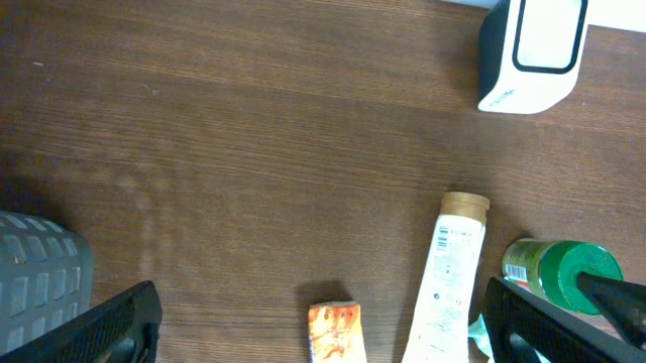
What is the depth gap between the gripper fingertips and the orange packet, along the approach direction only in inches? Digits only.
5.9

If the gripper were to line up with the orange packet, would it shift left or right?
right

